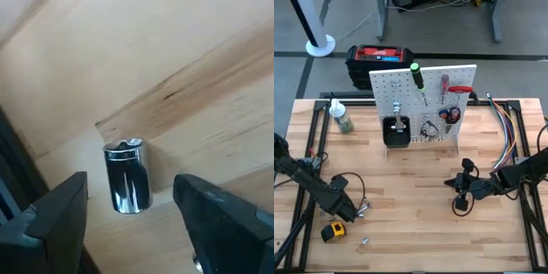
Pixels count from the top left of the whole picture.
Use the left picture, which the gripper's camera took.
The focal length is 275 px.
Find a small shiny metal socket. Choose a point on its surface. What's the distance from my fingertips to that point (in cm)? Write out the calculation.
Where the fingertips would meet: pixel (136, 183), depth ≈ 11.0 cm
Small shiny metal socket: pixel (128, 176), depth ≈ 10.1 cm
Forward = object depth - fingertip depth = 10.1 - 11.0 = -0.9 cm
Right of the fingertips ≈ -0.4 cm
Down from the fingertips ≈ -0.4 cm
Straight-line distance = √(forward² + right² + down²) = √((-0.9)² + (-0.4)² + (-0.4)²) = 1.1 cm
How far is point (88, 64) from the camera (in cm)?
10.7
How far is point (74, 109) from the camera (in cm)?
11.6
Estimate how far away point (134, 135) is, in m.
0.106
